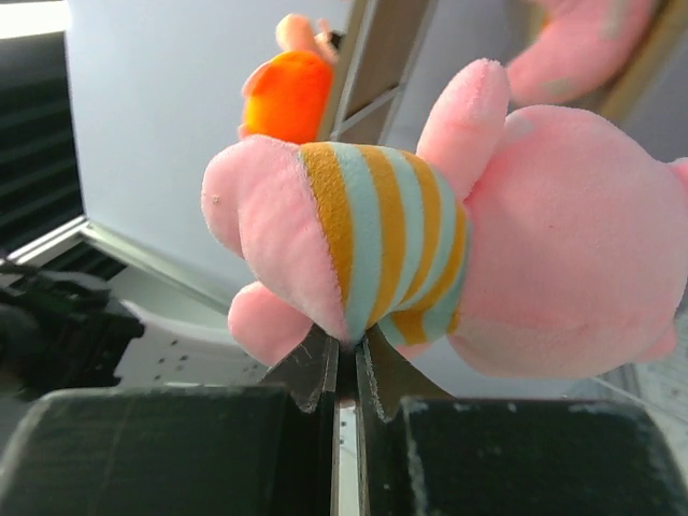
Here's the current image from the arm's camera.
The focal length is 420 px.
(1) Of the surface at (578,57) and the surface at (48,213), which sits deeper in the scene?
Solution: The surface at (48,213)
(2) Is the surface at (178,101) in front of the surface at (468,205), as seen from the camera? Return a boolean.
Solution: False
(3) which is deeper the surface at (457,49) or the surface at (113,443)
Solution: The surface at (457,49)
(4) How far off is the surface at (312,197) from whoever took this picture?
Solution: 10.4 cm
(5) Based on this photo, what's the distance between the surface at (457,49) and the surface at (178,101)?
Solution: 39.8 cm
